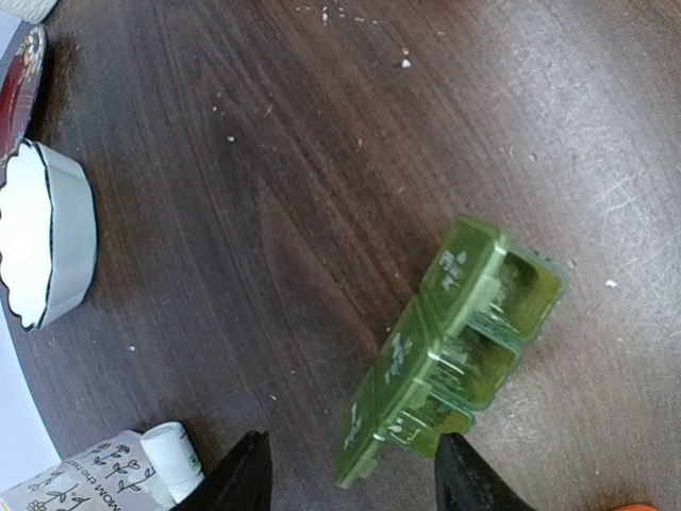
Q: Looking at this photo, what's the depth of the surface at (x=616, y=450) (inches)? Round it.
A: I'd estimate 5 in.
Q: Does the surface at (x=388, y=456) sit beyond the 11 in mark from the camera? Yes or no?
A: No.
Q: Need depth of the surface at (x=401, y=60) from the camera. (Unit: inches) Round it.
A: The depth is 5 in.
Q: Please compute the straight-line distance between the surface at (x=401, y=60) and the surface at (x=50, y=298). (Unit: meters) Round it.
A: ~0.24 m
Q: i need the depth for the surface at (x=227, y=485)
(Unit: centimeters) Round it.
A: Depth: 6 cm.
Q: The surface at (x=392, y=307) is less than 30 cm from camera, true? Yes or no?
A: Yes.
